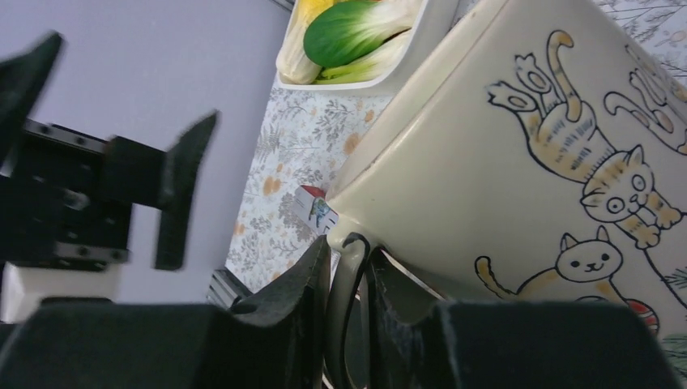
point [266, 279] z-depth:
71.0 centimeters
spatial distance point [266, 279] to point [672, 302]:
67.2 centimeters
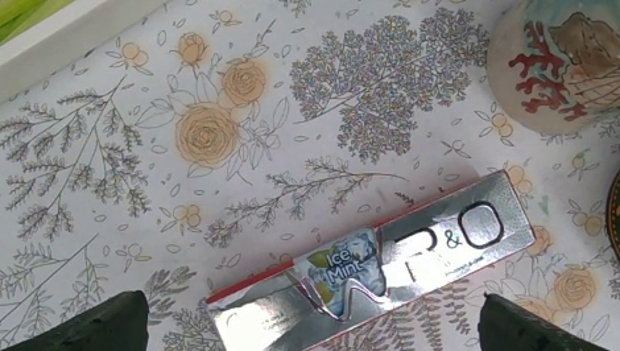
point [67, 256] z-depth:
35.2 centimeters
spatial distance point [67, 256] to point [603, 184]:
34.5 centimeters
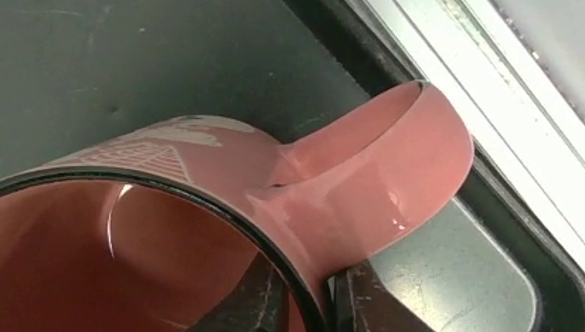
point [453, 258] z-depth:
24.7 centimeters
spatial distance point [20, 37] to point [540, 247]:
21.7 centimeters
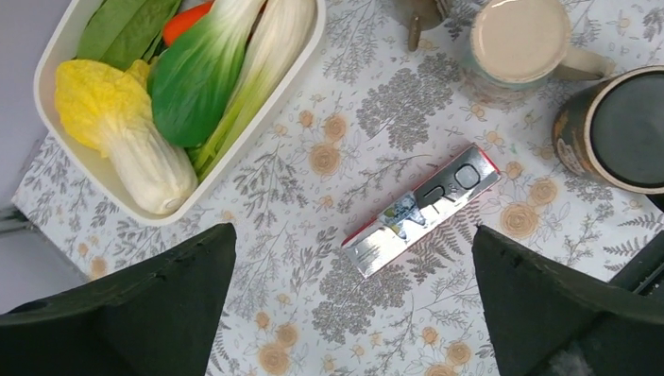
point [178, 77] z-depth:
44.6 centimeters
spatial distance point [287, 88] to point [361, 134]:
10.7 centimeters
